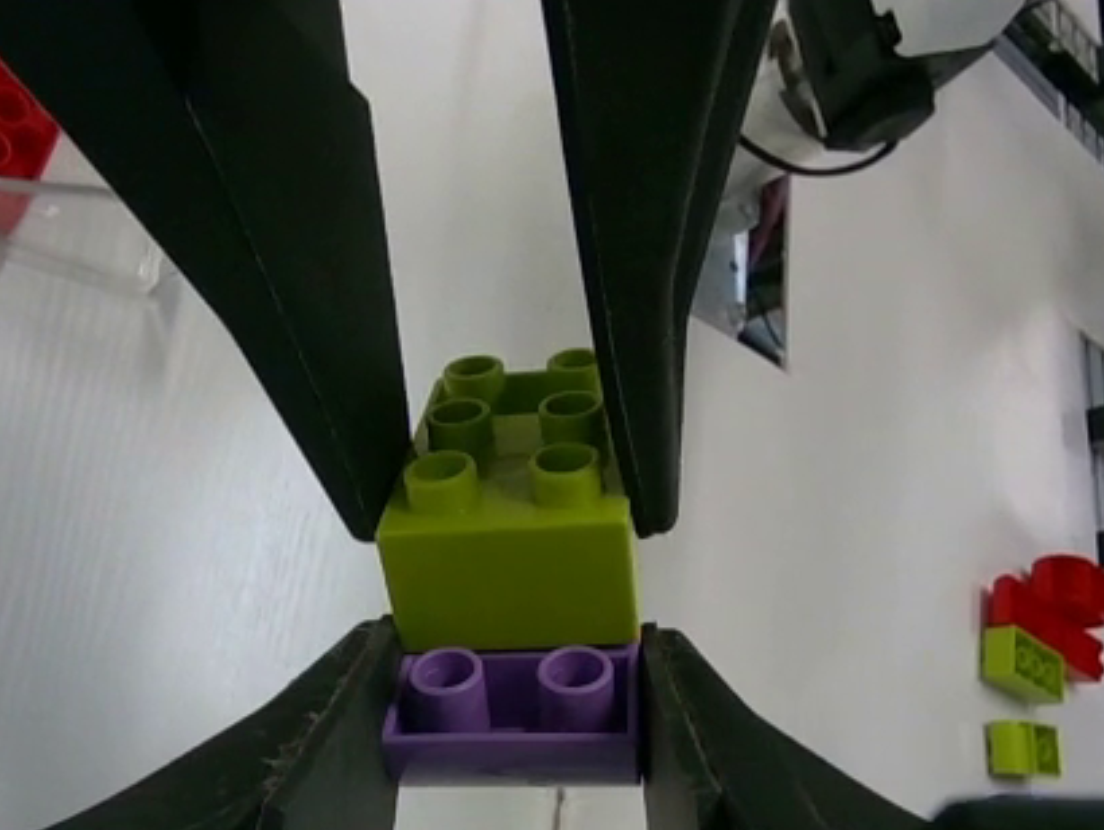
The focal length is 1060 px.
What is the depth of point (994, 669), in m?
0.649
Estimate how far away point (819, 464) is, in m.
0.590
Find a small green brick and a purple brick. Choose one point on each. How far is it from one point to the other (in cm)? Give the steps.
Small green brick: at (1021, 666), depth ≈ 64.9 cm
Purple brick: at (477, 715), depth ≈ 13.2 cm
Offset across the image ≈ 29.9 cm
Depth offset = 64.9 - 13.2 = 51.7 cm
Straight-line distance = sqrt(offset across the image^2 + depth offset^2) = sqrt(29.9^2 + 51.7^2) = 59.7 cm
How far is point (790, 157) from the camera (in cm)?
51.6
